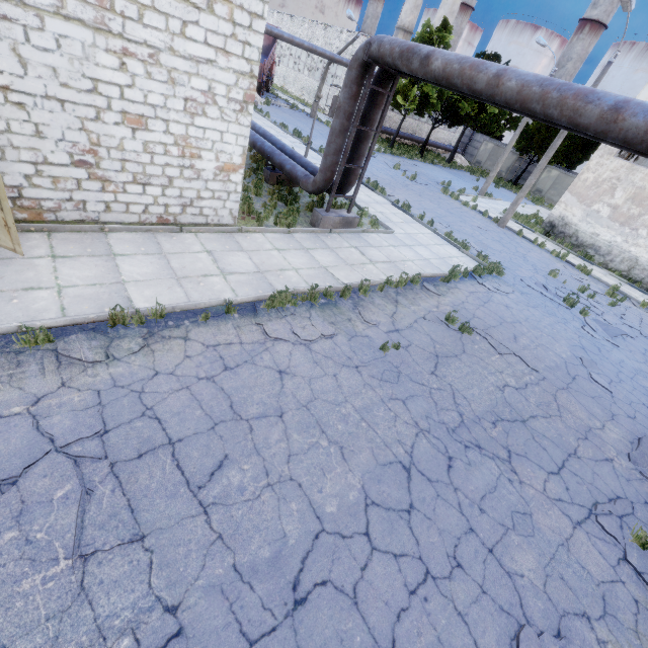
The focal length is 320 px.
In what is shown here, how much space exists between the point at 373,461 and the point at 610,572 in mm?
3807

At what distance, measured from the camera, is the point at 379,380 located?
644cm

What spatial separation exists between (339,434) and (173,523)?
253 cm

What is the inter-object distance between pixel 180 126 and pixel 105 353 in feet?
17.9

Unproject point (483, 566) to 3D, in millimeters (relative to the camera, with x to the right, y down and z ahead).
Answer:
(2119, 3222, 4305)

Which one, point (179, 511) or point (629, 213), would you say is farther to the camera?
point (629, 213)

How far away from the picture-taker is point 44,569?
3.05 metres

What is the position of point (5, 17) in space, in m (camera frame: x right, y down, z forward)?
(-5.02, -4.83, 5.11)

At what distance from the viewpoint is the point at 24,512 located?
3.28 metres

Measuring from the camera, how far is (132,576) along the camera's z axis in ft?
10.5

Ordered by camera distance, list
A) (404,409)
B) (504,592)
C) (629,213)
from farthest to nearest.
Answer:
(629,213) > (404,409) > (504,592)

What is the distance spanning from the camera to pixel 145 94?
262 inches

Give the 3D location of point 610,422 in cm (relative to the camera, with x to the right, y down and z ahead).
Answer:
(683, 236, 773)

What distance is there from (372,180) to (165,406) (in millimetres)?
18659

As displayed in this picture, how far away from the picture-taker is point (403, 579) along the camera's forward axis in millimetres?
3904

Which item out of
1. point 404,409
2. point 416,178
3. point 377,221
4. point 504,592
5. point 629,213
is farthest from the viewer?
point 416,178

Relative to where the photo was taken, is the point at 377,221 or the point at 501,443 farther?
the point at 377,221

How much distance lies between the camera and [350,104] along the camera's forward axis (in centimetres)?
943

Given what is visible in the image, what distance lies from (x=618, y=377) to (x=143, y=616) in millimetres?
12452

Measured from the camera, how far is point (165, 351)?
213 inches

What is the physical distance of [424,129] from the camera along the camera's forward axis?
134ft

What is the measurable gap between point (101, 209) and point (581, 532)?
1130 centimetres
